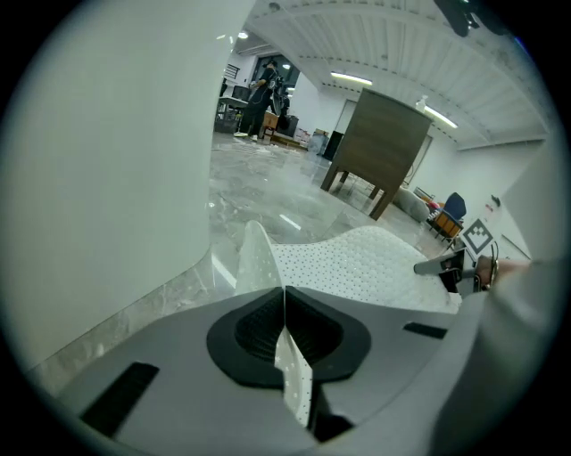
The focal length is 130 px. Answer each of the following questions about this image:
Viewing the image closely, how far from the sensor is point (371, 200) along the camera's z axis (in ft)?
4.18

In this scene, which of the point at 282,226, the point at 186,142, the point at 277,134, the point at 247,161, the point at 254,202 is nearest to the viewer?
the point at 186,142

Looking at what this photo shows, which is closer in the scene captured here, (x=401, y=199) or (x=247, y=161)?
(x=247, y=161)

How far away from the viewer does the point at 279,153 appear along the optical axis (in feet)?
5.80

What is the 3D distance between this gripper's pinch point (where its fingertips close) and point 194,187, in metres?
0.19

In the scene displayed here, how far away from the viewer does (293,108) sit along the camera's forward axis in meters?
4.54

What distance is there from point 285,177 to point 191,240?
2.581 ft

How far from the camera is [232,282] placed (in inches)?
9.60

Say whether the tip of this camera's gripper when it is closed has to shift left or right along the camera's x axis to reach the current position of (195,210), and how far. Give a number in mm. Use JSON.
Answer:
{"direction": "left", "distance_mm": 154}

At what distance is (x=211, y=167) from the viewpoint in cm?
66.5

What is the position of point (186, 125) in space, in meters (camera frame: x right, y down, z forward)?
(-0.114, -0.117, 0.116)

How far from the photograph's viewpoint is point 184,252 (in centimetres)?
20.8

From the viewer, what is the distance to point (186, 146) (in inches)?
5.23

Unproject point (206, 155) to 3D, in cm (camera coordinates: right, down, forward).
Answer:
(-11.8, -10.6, 17.8)

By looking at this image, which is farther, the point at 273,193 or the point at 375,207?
the point at 375,207

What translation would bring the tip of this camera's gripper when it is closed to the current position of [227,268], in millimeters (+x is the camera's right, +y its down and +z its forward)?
(-125, 41, 154)

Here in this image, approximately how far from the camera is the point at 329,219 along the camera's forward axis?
590mm

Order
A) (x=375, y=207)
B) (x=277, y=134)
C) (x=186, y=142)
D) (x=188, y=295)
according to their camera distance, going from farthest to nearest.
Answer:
(x=277, y=134)
(x=375, y=207)
(x=188, y=295)
(x=186, y=142)

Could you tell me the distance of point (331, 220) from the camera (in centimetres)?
58.6

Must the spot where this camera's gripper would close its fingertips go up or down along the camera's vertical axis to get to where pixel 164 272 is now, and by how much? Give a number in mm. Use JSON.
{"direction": "down", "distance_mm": 31}

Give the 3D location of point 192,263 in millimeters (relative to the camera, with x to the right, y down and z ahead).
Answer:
(-183, 79, 235)

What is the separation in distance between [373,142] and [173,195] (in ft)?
3.16

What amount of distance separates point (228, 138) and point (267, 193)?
1.94m

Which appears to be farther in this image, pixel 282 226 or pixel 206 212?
pixel 282 226

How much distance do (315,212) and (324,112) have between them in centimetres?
576.2

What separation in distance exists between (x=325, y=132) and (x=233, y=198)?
5.40 m

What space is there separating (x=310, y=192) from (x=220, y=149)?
0.96 metres
